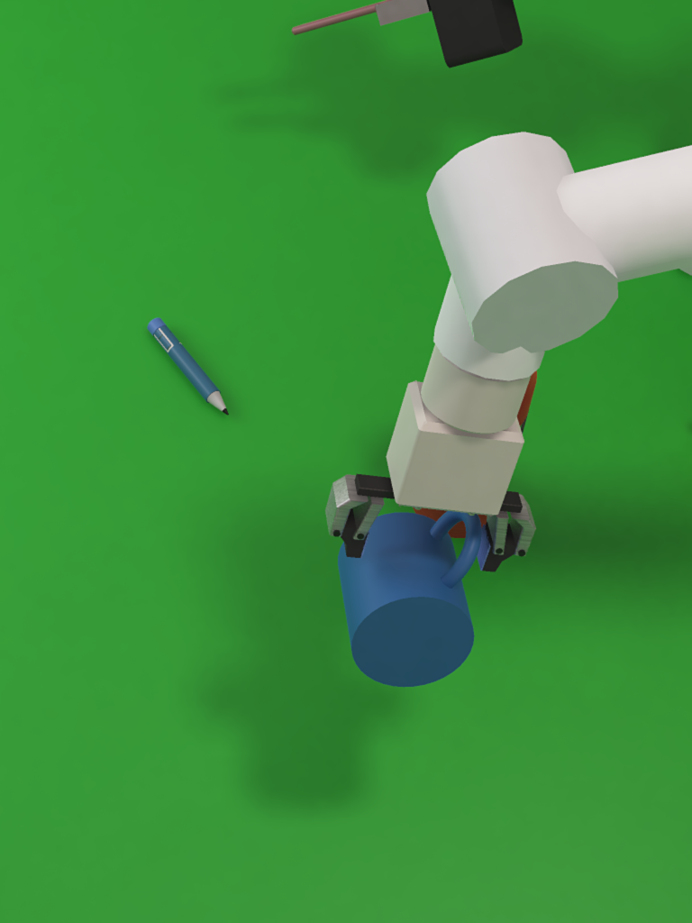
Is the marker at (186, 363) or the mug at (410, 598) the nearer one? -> The mug, it seems.
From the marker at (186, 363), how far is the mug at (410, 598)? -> The distance is about 47 centimetres.
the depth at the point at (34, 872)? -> The depth is 128 centimetres.
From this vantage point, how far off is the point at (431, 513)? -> That's 143 centimetres.
